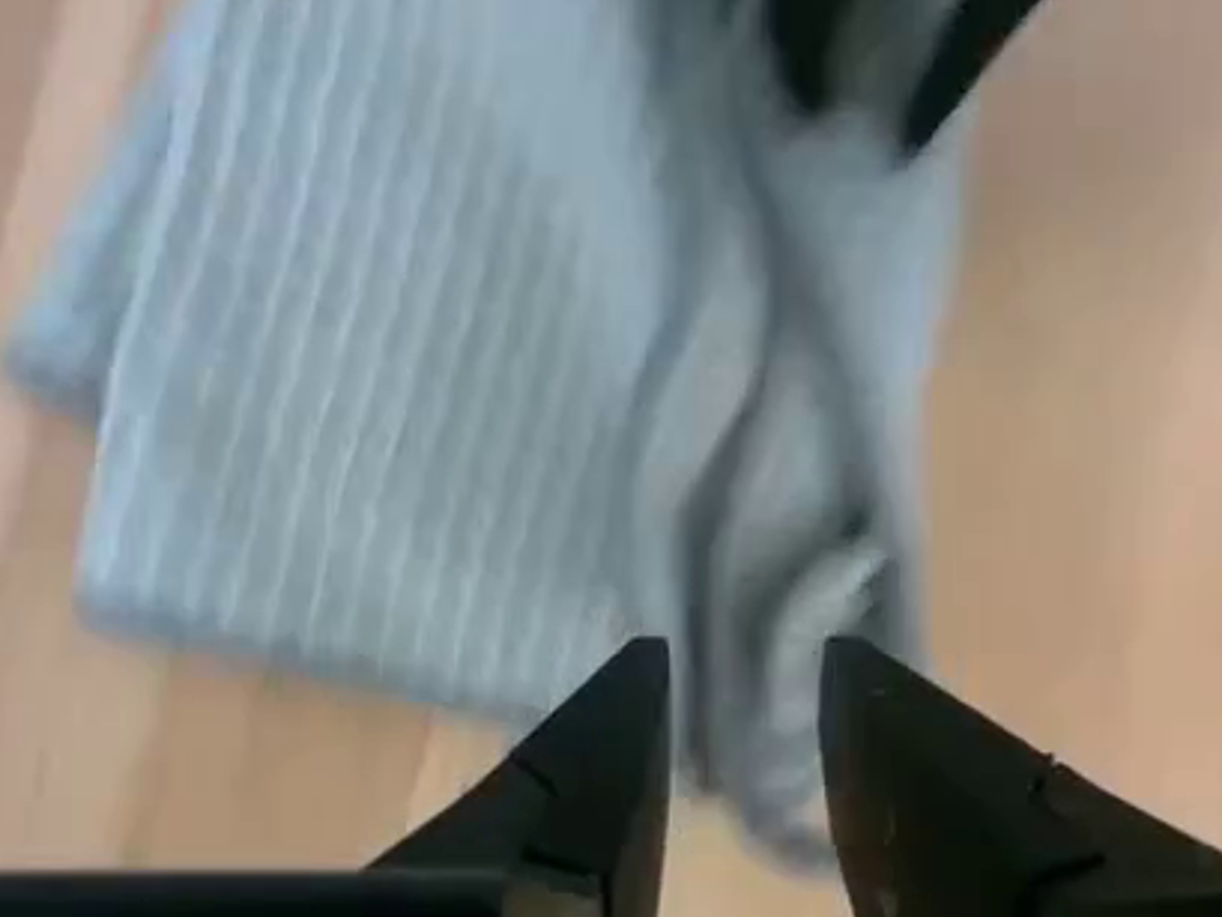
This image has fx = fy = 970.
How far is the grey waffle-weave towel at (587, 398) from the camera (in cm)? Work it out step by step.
True size ~ 17.3 cm
Edges: (10, 346), (914, 429)
Size in the image = sqrt((914 - 10)**2 + (429 - 346)**2) = 908 px
Depth = focal length * true size / size in the image = 970 * 17.3 / 908 = 18.5 cm
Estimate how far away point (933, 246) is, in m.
0.203
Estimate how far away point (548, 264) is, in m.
0.189
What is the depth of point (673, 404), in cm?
19.2
